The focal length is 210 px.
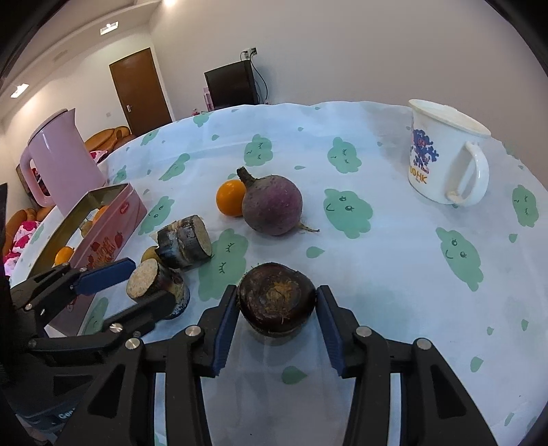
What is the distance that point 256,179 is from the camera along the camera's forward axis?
0.530ft

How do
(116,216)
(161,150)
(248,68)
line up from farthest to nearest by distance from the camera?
(248,68), (161,150), (116,216)

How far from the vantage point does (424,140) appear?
0.152m

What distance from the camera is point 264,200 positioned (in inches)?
5.97

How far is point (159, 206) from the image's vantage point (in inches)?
9.55

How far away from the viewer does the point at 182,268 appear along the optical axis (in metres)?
0.167

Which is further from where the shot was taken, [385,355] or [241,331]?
[241,331]

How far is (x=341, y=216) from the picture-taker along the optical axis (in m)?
0.179

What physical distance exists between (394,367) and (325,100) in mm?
1453

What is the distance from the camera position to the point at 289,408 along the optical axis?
8.8 cm

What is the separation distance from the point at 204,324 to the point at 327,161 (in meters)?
0.241

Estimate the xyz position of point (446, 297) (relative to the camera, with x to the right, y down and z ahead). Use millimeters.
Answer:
(124, 44, 112)

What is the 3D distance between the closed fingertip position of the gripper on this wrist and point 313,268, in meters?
0.036

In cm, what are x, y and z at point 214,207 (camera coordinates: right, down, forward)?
(-6.7, -3.2, 22.1)

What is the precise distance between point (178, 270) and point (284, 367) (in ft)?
0.386

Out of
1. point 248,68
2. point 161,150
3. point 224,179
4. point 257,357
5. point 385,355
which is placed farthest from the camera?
point 248,68

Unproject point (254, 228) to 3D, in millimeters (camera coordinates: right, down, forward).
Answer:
(-18, -6, 172)

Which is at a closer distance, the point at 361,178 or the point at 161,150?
the point at 361,178

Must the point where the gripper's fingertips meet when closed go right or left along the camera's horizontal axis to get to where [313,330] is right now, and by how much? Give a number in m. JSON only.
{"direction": "right", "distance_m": 0.022}

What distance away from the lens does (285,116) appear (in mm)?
282

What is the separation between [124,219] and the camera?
0.203m

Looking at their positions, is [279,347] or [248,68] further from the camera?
[248,68]

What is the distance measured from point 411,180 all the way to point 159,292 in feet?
0.872

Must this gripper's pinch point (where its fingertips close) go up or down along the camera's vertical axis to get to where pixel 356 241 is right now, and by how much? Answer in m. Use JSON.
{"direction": "up", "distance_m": 0.033}

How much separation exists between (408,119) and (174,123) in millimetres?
414

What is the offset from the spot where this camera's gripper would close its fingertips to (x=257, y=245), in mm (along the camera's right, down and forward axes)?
(-17, -29, 45)

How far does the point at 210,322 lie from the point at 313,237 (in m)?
0.110
